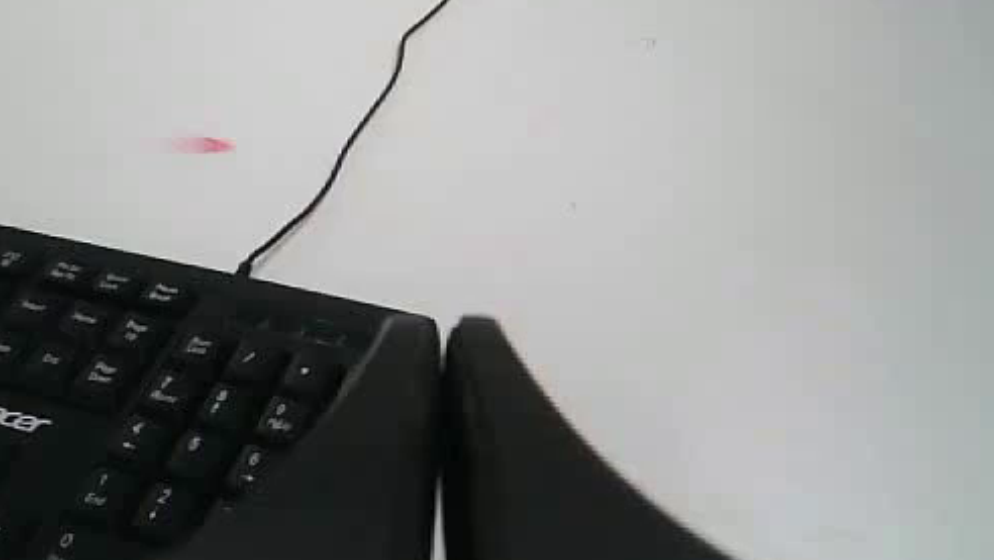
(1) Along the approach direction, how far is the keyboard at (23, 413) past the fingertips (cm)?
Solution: About 15 cm.
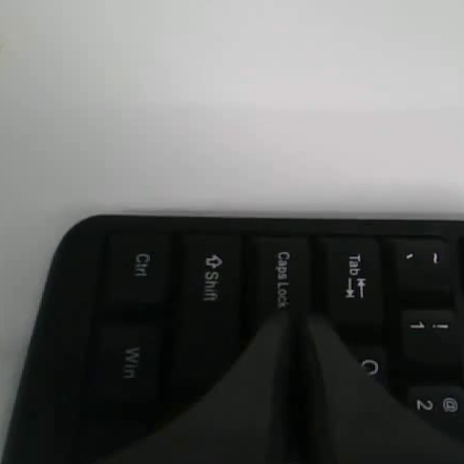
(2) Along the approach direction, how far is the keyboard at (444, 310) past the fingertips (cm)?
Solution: About 2 cm.
